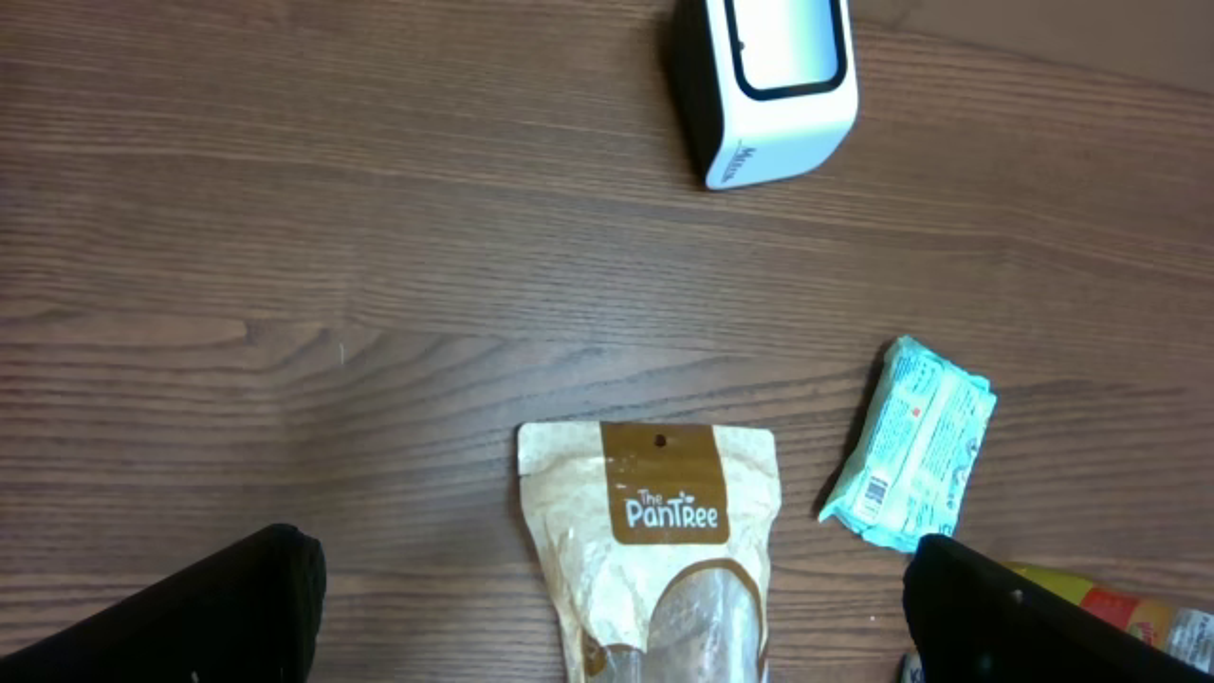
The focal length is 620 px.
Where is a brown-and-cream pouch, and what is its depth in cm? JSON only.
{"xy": [653, 522], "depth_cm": 31.0}
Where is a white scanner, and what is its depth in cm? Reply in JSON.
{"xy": [763, 80], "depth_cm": 33.3}
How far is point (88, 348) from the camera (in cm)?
29.6
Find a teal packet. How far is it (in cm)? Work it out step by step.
Pixel: (917, 443)
Endpoints: (878, 545), (952, 362)
Size in pixels = sqrt((952 - 878)^2 + (545 - 362)^2) = 197 px
Physical size: about 12.0 cm
Depth = focal length * physical size / size in pixels = 620 * 12.0 / 197 = 37.8 cm
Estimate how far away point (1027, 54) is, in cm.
48.1
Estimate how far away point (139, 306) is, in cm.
30.4
